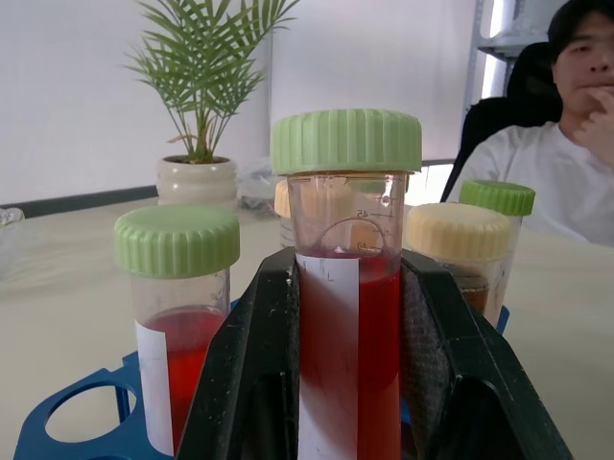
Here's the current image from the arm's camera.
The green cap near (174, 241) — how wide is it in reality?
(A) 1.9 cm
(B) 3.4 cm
B
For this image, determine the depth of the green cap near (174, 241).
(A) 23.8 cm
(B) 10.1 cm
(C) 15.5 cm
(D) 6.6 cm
B
